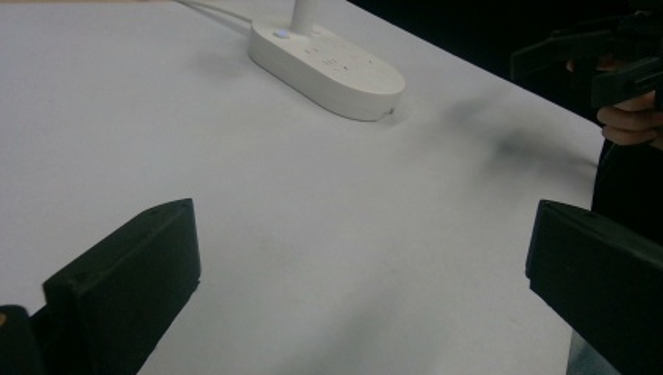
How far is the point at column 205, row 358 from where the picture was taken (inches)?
5.6

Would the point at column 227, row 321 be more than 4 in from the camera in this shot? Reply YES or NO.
YES.

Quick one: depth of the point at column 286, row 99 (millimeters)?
311

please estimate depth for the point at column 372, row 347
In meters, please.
0.164

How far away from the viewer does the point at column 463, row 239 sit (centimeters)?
23.8

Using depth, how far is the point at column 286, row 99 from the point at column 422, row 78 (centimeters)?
21.2

